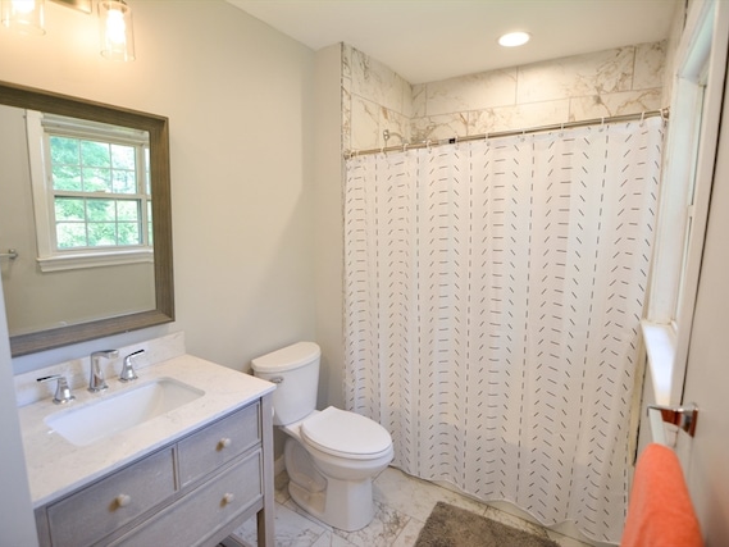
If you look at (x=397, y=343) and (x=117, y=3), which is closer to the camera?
(x=117, y=3)

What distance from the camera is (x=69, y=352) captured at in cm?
142

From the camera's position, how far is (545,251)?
1810 millimetres

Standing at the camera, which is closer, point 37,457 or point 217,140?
point 37,457

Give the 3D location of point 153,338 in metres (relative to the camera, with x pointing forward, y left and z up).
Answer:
(1.65, 0.89, -0.28)

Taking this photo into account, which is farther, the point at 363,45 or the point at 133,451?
the point at 363,45

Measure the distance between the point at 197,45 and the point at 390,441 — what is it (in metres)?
2.00

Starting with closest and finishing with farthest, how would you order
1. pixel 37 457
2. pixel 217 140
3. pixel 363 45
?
pixel 37 457 < pixel 217 140 < pixel 363 45

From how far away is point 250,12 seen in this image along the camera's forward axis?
191 centimetres

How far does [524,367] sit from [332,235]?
4.21 feet

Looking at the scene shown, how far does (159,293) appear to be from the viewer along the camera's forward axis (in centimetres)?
166

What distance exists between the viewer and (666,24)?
2.01 metres

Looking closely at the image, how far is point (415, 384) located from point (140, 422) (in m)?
1.37

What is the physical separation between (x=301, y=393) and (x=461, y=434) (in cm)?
89

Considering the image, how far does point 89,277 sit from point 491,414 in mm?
1912

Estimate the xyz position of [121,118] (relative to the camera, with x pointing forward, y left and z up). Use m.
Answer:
(1.48, 0.92, 0.59)

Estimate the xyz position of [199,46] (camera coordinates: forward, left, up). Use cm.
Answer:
(173, 73, 100)

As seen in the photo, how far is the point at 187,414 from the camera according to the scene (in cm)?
129

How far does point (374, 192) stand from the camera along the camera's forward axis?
2.22m

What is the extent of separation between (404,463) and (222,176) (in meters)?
1.90

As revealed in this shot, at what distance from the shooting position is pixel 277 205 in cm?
218

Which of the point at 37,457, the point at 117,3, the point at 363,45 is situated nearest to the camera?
the point at 37,457

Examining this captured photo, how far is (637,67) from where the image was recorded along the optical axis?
2262mm
